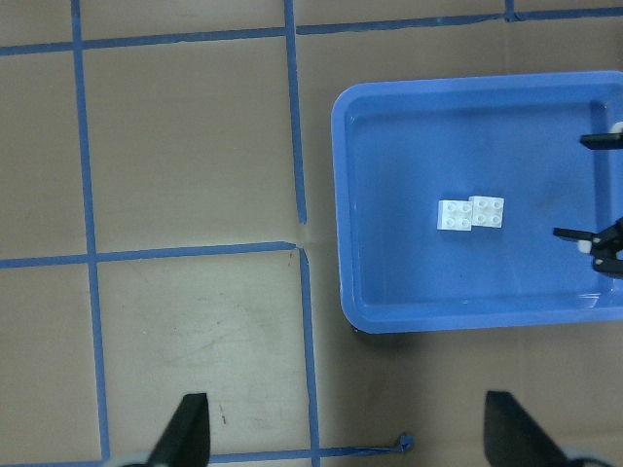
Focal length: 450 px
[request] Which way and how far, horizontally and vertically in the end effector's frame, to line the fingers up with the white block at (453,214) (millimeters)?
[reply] Right: 139 millimeters, up: 45 millimeters.
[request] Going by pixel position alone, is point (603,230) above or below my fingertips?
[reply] Above.
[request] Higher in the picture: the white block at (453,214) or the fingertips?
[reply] The white block at (453,214).
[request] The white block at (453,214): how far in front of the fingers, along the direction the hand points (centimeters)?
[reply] Roughly 33.7 centimeters.
